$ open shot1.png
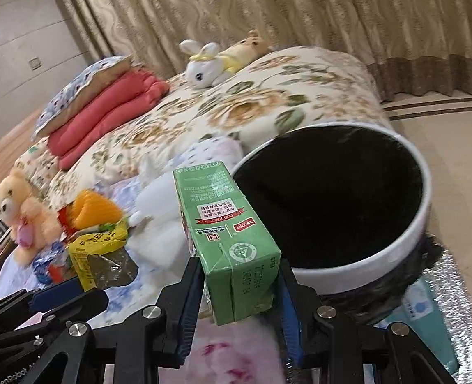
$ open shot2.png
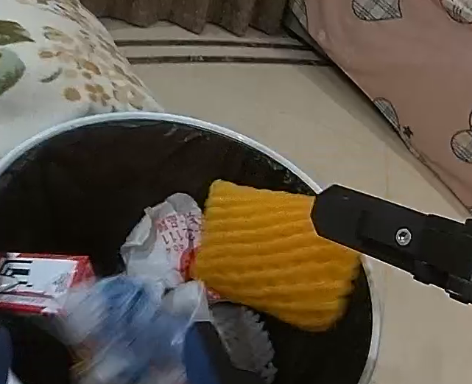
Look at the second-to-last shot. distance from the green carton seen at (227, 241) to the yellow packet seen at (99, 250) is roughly 10.7cm
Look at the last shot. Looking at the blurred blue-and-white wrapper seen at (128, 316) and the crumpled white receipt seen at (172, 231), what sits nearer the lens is the blurred blue-and-white wrapper.
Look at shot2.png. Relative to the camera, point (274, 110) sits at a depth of 142.0cm.
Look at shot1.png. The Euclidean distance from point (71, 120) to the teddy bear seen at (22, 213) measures 64.3cm.
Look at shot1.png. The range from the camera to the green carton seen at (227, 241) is 10.2cm.
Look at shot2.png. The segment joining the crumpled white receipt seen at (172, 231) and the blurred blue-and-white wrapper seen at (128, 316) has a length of 10.8cm.
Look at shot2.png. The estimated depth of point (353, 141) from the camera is 143.6cm.
